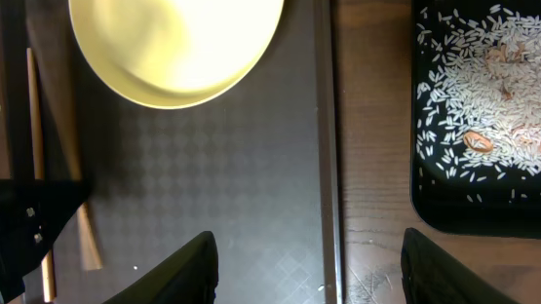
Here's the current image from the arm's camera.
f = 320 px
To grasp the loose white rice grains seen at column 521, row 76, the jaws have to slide right.
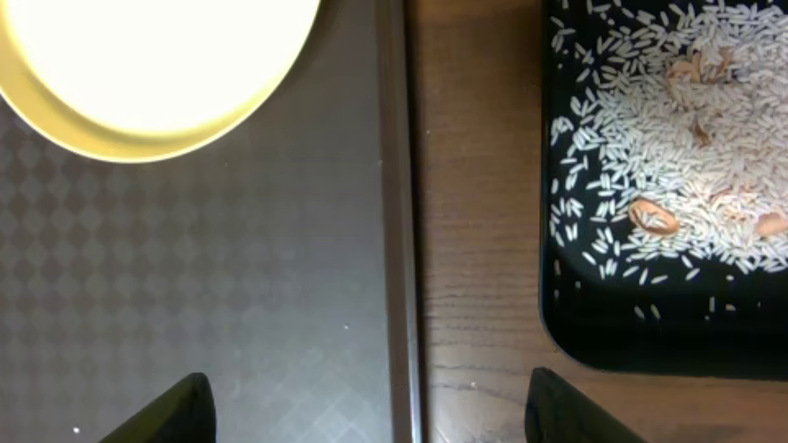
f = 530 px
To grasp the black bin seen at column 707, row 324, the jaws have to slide right.
